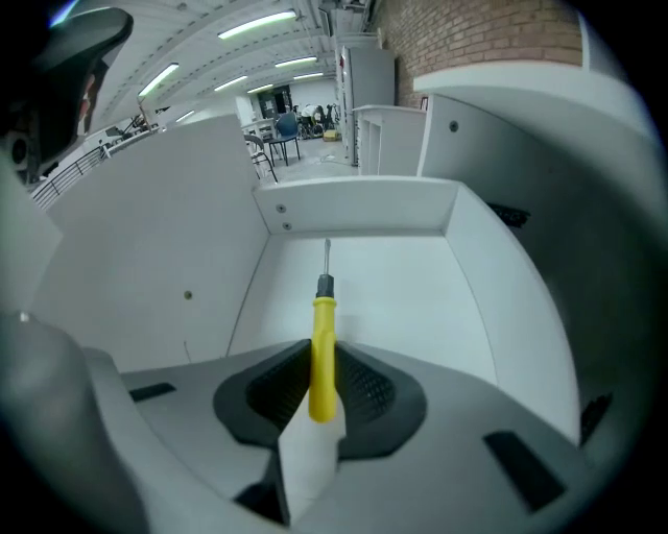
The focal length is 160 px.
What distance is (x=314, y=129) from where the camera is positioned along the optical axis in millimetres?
3447

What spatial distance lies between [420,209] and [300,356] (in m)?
0.23

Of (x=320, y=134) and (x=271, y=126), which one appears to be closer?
(x=271, y=126)

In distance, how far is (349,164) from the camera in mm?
2055

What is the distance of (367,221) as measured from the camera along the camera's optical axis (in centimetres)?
22.0

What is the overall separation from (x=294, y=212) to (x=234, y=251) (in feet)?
0.33

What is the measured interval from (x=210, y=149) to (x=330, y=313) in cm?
19.4

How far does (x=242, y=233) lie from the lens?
187 mm

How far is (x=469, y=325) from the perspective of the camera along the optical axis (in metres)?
0.14

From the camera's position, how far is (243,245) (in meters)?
0.19

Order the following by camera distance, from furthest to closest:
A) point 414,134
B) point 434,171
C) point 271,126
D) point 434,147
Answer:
point 271,126 → point 414,134 → point 434,171 → point 434,147

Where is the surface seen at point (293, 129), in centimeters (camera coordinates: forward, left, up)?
(208.8, 52.6, 223.8)

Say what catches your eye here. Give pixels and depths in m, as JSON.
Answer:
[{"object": "screwdriver", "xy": [323, 345], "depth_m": 0.106}]

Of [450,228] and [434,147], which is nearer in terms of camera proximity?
[434,147]

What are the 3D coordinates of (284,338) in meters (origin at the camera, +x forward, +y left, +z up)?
(0.159, 0.045, -0.078)

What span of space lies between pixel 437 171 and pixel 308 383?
0.949ft

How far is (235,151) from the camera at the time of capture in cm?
15.3

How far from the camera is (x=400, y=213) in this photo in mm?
205
